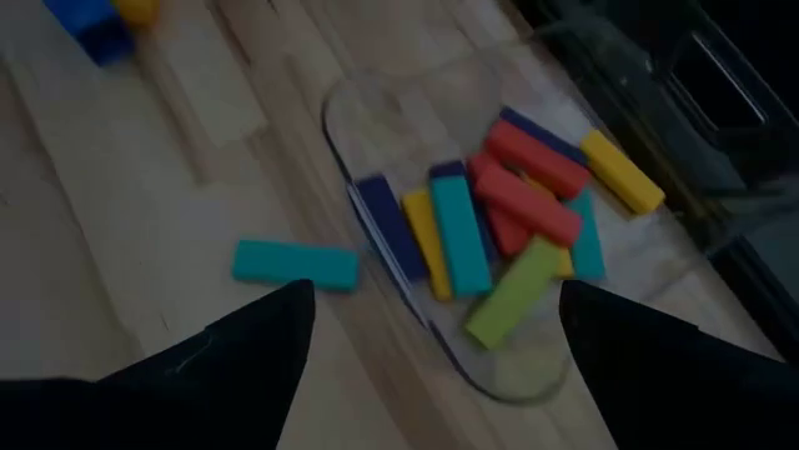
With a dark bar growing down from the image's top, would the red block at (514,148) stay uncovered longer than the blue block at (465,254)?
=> No.
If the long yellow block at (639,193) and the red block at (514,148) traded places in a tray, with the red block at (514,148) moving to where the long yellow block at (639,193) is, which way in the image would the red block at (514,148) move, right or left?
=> Right.
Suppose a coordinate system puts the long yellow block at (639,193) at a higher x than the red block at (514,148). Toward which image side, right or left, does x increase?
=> Right.
